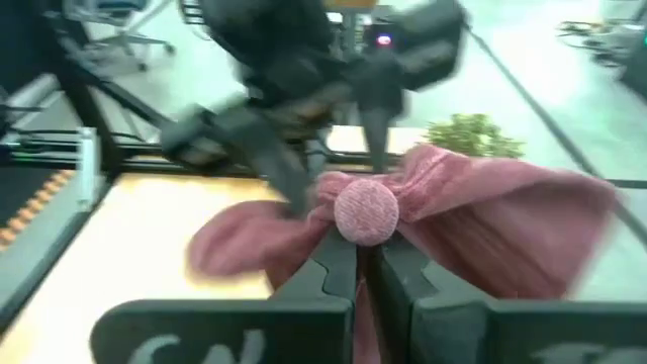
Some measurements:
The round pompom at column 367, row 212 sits 87 mm from the camera.
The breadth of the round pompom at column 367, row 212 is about 17 mm.
